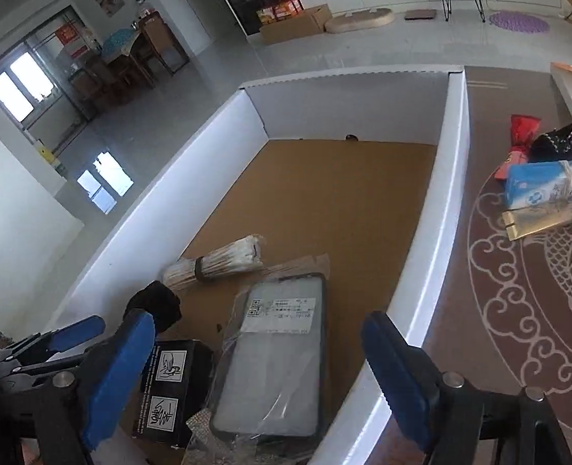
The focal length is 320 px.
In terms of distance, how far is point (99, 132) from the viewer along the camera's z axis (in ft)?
11.678

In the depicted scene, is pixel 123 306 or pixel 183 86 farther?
pixel 183 86

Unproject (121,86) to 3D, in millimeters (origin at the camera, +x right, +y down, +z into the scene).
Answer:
(-2343, -2142, 3803)

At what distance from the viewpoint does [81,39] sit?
12.493 feet

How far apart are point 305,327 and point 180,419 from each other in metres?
0.129

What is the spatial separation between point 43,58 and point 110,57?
5.202 ft

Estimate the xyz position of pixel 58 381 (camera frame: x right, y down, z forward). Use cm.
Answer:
(-6.1, 4.1, 6.3)

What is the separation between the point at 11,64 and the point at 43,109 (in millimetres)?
1058

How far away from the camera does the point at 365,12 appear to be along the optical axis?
2219mm

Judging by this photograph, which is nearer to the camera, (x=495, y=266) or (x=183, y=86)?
(x=495, y=266)

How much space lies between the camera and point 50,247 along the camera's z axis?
177.7 centimetres

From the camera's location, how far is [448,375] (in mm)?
74

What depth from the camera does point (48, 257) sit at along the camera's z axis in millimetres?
1761

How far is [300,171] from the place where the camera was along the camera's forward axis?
0.398m

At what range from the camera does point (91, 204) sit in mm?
2208

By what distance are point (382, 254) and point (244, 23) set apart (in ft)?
11.692

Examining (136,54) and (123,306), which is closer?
(123,306)

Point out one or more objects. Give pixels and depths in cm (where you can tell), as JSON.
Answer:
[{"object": "blue packet", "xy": [558, 180]}, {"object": "bagged phone case", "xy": [276, 365], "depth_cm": 21.7}, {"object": "table", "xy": [507, 340], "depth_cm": 17.9}, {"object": "tube", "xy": [553, 216]}]
